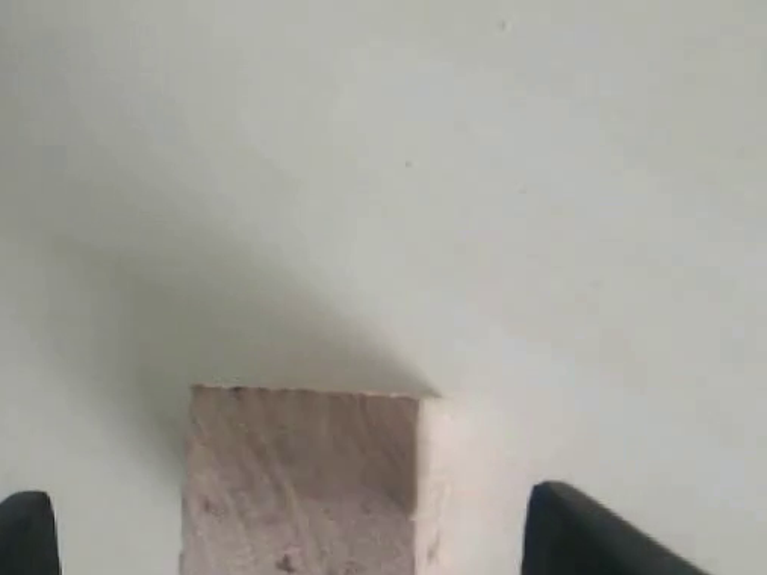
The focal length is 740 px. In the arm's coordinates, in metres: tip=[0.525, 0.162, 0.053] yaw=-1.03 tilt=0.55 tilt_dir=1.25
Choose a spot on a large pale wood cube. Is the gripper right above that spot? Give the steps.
Large pale wood cube: pixel (316, 491)
Spot straight below the gripper: (341, 513)
Offset right in the picture ≈ -0.005 m
Offset up in the picture ≈ 0.004 m
Picture right, in the arm's axes = (cos(yaw), sin(yaw)) = (cos(-1.03), sin(-1.03)) = (0.515, -0.857)
Picture up, in the arm's axes = (-sin(yaw), cos(yaw)) = (0.857, 0.515)
Move = offset right × picture right + offset up × picture up = -0.005 × (0.515, -0.857) + 0.004 × (0.857, 0.515) = (0.001, 0.006) m
Goal = tip + move = (0.525, 0.162) + (0.001, 0.006) = (0.526, 0.168) m
Length of the move = √(0.001² + 0.006²) = 0.006 m
Lined up (within 0.02 m)? 0.006 < 0.02, so yes
